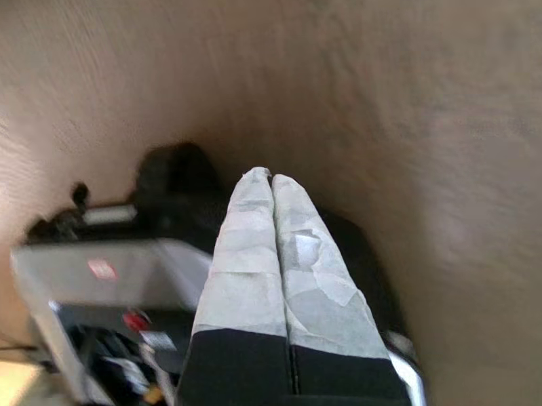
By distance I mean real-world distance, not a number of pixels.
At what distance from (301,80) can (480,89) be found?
20.4cm

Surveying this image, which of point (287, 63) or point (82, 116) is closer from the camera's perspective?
point (287, 63)

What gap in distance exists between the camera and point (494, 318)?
28.28 inches

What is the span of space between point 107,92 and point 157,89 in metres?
0.08

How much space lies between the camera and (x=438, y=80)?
52.4 cm

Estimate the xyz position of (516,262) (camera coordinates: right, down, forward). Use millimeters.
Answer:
(345, 85, 649)

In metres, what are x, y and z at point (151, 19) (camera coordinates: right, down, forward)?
(-0.155, -0.236, 0.553)

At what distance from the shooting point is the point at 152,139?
663 mm

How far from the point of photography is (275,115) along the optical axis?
0.59 metres

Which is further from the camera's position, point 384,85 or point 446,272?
point 446,272

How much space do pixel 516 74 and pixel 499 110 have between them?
43 mm

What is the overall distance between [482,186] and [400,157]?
0.361 ft

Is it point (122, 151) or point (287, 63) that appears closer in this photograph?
point (287, 63)

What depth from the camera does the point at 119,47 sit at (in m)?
0.59

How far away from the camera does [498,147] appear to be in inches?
21.84

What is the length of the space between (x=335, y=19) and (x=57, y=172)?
1.764 ft

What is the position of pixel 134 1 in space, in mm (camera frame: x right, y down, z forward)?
(-174, -257, 543)

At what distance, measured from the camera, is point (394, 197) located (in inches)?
24.70

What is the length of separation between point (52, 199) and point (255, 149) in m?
0.43

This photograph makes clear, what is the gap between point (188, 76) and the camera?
1.929 ft

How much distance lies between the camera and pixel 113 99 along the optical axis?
0.64 meters
